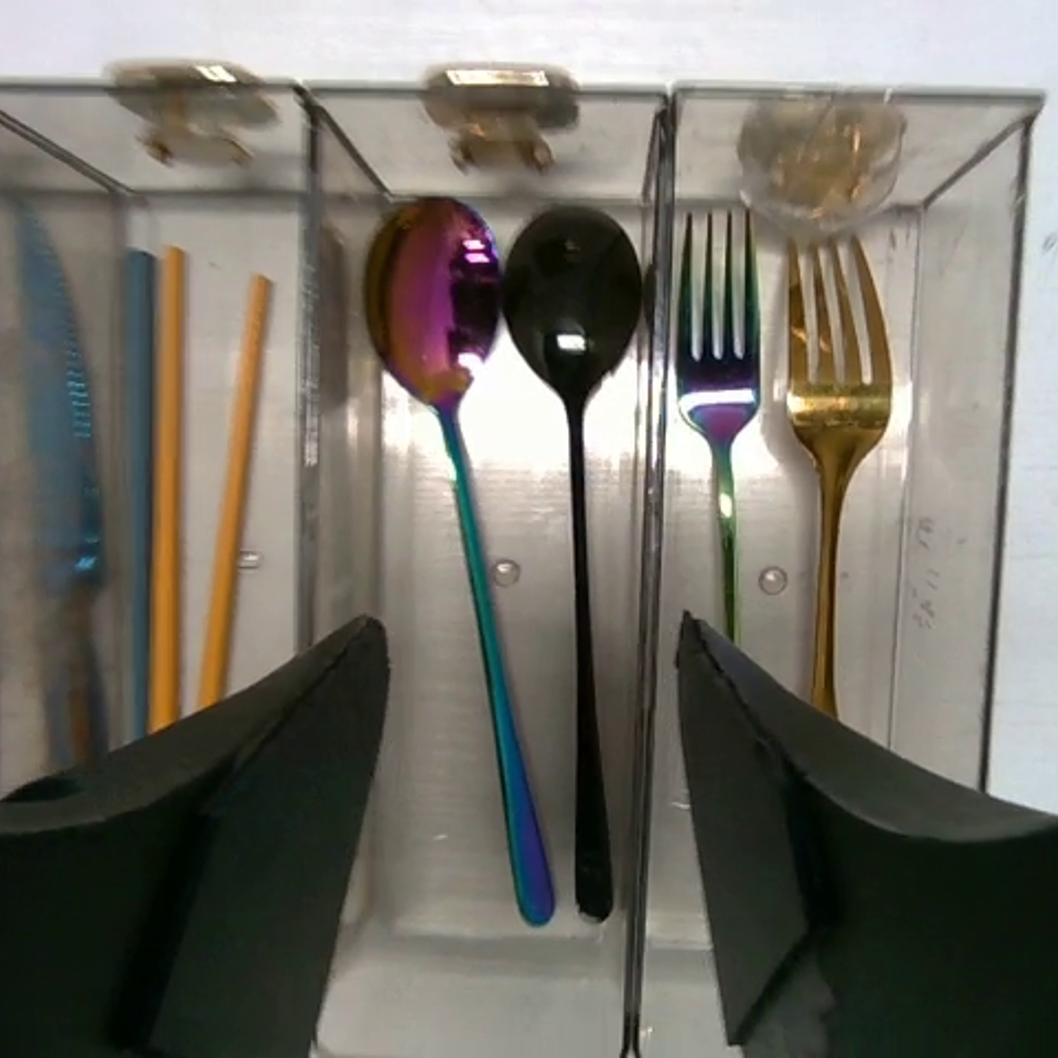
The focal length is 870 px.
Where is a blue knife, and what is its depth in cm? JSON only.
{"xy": [60, 386], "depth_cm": 25.8}
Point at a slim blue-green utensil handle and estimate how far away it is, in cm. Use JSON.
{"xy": [534, 891], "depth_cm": 25.9}
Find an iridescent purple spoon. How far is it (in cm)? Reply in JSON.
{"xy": [430, 265], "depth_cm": 23.5}
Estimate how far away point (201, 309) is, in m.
0.255
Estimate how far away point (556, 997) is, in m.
0.266
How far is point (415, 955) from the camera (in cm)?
26.6
